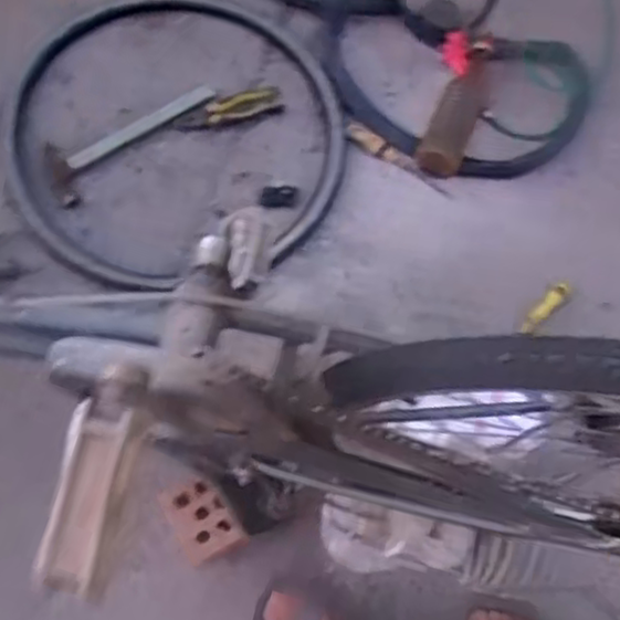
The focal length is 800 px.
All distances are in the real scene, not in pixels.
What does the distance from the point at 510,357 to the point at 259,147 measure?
0.981 metres

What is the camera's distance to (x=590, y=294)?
55.87 inches

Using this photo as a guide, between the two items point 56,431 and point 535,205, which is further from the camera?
point 535,205

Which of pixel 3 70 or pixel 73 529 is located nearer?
pixel 73 529

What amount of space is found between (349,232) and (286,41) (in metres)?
0.405

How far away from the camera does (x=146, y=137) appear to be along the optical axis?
4.565 ft

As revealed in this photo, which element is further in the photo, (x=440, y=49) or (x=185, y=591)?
(x=440, y=49)

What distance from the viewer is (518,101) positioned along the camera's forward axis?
1499 millimetres

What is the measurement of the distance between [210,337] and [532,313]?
34.89 inches

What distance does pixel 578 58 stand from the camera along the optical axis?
5.081 feet

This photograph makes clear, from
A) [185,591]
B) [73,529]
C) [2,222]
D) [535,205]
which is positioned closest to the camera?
[73,529]

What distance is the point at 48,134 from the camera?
4.837 feet

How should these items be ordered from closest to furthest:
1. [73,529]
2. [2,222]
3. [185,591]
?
[73,529] < [185,591] < [2,222]

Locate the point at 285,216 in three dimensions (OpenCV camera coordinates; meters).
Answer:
(-0.043, -0.163, 1.385)

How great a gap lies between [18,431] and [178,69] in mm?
731

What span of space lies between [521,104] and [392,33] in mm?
275

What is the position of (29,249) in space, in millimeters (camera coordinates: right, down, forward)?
(-451, -98, 1266)

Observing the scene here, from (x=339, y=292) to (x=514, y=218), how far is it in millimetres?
350

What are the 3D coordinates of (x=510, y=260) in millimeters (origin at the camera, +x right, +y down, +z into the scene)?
(348, -87, 1411)

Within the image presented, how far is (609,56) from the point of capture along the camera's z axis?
156.0 centimetres

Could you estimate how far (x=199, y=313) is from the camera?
0.573 metres

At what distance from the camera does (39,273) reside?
1.260 m

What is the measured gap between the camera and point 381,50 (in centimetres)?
151.7
